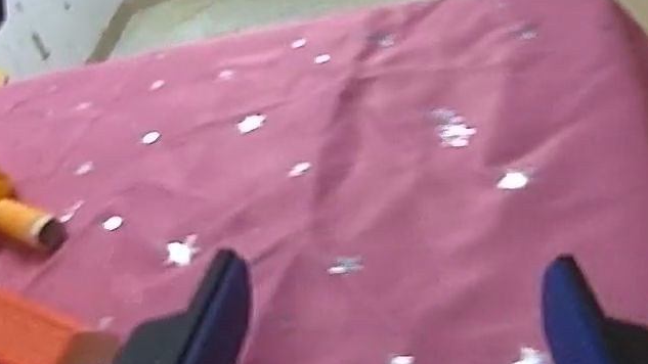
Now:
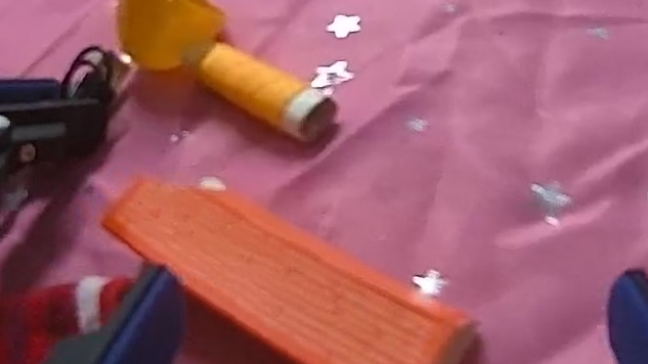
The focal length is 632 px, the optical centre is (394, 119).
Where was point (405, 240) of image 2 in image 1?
[98, 298]
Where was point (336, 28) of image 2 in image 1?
[78, 171]
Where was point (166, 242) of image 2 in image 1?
out of view
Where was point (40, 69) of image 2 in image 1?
out of view
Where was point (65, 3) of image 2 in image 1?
out of view
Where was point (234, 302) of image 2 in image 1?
out of view
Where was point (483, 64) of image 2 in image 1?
[163, 171]
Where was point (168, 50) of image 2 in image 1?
out of view
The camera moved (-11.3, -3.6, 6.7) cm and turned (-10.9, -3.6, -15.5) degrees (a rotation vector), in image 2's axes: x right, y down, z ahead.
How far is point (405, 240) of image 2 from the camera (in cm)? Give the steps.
In image 1: (98, 298)
Lens distortion: too large to triangulate
Depth by eye: about 16.3 cm
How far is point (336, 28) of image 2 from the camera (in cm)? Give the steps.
In image 1: (78, 171)
Lens distortion: too large to triangulate
Depth by eye: about 22.8 cm
